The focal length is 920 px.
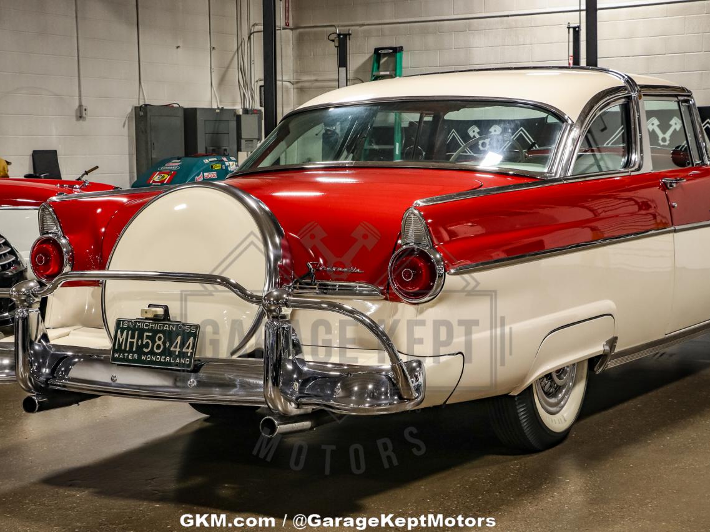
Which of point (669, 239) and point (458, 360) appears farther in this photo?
point (669, 239)

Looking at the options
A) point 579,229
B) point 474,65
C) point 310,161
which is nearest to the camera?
point 579,229

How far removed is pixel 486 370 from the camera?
3225mm

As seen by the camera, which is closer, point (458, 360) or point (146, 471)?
point (458, 360)

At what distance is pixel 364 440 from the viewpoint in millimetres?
4091

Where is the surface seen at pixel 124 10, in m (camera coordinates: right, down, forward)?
(-3.66, -4.06, 14.53)

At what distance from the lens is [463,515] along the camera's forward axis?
10.5 ft

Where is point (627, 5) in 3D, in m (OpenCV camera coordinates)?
(4.34, -4.16, 14.72)

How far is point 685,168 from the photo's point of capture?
468cm

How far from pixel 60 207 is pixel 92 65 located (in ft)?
36.0

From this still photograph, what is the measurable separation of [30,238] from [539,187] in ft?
16.0

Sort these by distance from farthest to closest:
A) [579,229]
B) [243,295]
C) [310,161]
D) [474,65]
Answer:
[474,65] > [310,161] > [579,229] > [243,295]

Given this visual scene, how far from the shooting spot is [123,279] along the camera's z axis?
3.15 m

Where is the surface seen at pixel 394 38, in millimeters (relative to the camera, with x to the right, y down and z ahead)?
(712, -4117, 16640)

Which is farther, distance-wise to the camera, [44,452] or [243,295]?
[44,452]

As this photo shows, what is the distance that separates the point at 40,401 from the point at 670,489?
2.40 metres

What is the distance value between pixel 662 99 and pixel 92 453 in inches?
132

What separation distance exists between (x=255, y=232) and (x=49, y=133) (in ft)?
37.0

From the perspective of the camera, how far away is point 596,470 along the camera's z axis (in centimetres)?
368

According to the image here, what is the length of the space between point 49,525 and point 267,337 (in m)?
1.05

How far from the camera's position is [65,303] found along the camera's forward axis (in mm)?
3767

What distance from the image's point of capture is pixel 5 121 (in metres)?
12.9

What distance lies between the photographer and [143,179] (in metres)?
12.0
